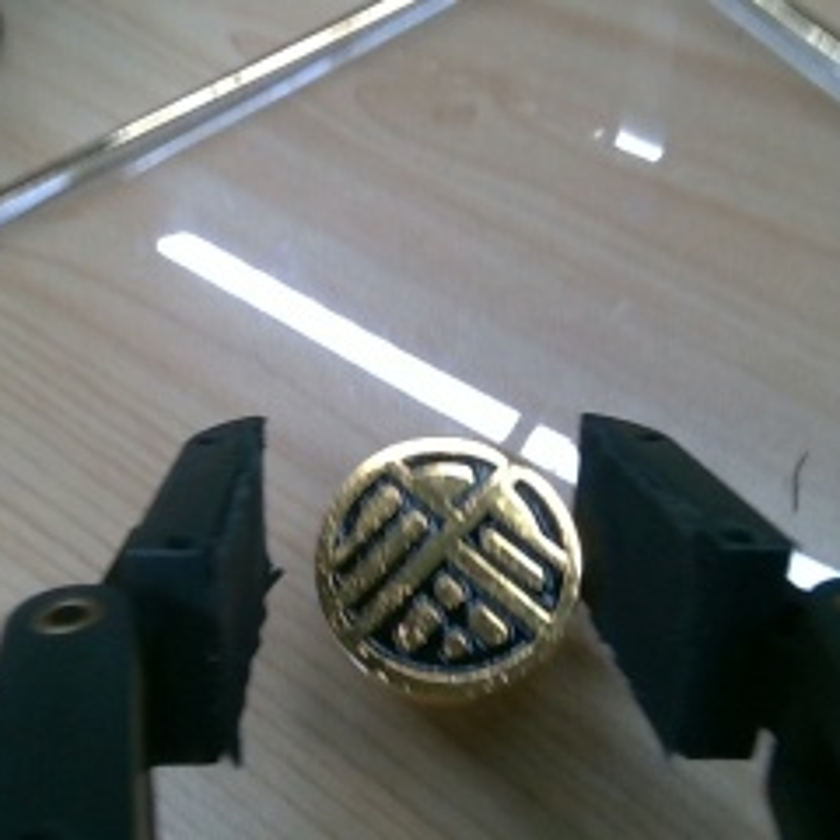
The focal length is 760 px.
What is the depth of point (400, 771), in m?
0.111
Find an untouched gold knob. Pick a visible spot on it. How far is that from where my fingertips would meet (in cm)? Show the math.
Where the fingertips would meet: pixel (415, 464), depth ≈ 11.2 cm
Untouched gold knob: pixel (449, 568), depth ≈ 9.7 cm
Forward = object depth - fingertip depth = 9.7 - 11.2 = -1.5 cm
Right of the fingertips ≈ 0.3 cm
Down from the fingertips ≈ 1.2 cm
Straight-line distance = sqrt(forward^2 + right^2 + down^2) = sqrt((-1.5)^2 + 0.3^2 + 1.2^2) = 1.9 cm
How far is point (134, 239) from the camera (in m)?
0.161
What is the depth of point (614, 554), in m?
0.085
